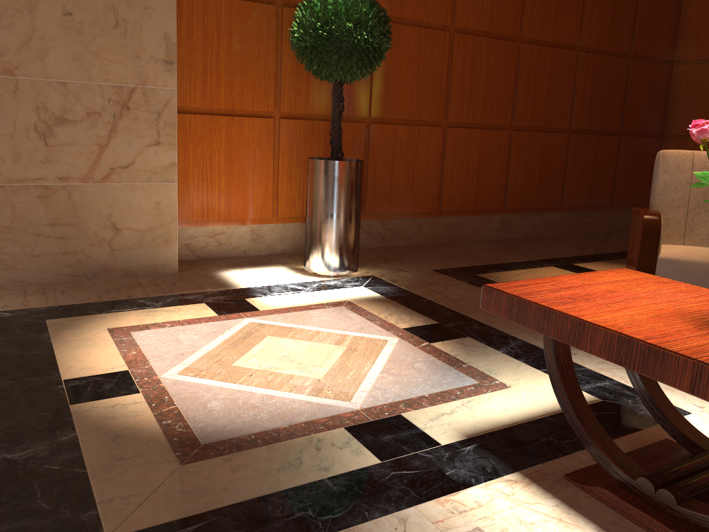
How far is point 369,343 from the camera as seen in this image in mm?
2938

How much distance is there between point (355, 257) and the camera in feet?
14.1

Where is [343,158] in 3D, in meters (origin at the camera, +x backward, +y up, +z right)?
(-4.46, 0.60, -0.08)

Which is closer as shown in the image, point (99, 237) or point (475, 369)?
point (475, 369)

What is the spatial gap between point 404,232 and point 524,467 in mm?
3608

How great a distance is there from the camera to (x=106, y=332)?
292 cm

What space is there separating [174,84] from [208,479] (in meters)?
2.78

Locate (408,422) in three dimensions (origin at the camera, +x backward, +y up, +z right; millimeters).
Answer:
(-2166, -638, 192)

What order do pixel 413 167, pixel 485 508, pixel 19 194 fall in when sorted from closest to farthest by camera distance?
1. pixel 485 508
2. pixel 19 194
3. pixel 413 167

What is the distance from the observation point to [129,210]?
3865 millimetres

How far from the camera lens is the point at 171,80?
3849mm

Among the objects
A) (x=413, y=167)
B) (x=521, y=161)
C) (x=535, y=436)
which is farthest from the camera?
(x=521, y=161)

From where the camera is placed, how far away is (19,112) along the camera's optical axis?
3.47m

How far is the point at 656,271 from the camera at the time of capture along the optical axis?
11.9 ft

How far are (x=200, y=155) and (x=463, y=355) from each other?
248 cm

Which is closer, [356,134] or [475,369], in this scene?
[475,369]

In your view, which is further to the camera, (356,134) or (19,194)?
(356,134)

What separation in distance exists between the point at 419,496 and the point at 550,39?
5.16 metres

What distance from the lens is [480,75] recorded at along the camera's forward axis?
549 centimetres

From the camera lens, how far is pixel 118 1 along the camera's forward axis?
3.62 metres

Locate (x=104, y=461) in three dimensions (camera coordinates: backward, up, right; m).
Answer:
(-1.83, -0.66, -0.75)

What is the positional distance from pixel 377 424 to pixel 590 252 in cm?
400

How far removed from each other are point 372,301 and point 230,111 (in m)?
1.81
